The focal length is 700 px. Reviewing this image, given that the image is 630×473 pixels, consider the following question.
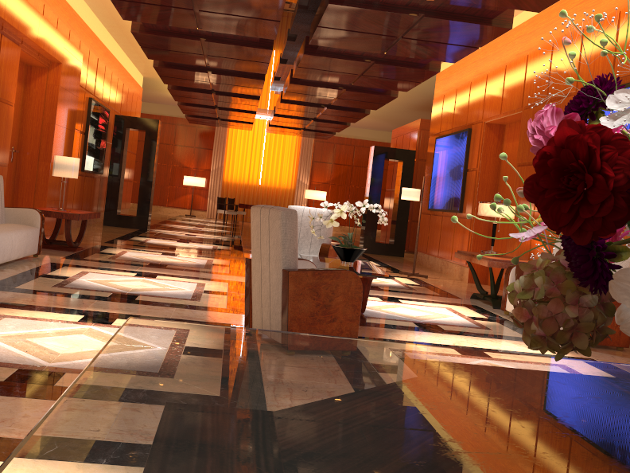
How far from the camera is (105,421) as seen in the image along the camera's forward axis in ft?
2.59

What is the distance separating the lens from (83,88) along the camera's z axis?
13.0 meters

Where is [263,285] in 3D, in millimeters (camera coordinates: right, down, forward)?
(-353, 334, 4847)

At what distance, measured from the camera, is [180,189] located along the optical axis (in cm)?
2718

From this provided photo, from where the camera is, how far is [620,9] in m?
7.60

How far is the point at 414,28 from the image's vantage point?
8.57 metres

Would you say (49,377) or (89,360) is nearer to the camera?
(49,377)

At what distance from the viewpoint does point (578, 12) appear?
28.1ft

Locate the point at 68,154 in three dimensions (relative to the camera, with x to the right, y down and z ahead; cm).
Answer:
(-418, -139, 1177)

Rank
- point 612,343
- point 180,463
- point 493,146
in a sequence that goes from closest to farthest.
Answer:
point 180,463, point 612,343, point 493,146

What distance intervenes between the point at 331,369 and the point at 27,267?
701 centimetres

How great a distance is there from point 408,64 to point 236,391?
1051 cm

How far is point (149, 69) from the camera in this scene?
62.8 feet

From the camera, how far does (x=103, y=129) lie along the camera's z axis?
593 inches

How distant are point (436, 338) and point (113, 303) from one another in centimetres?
271

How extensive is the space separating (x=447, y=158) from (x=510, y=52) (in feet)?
9.19

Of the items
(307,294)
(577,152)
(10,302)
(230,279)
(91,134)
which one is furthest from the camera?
(91,134)

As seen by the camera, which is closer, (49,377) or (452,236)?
(49,377)

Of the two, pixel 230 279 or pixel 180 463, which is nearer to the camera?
pixel 180 463

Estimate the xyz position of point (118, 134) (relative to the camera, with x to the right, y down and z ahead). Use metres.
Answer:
(-4.38, -2.28, 15.56)

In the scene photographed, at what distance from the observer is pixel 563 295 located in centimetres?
77

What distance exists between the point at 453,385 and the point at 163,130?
88.2 ft

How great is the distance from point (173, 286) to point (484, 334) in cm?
313
